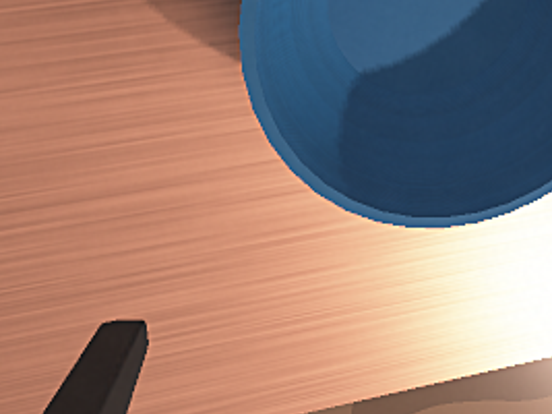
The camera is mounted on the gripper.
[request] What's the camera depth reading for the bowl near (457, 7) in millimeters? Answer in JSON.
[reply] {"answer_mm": 205}
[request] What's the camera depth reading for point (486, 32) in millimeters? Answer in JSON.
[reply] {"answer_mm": 210}
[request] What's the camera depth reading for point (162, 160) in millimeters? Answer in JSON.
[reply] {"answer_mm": 218}
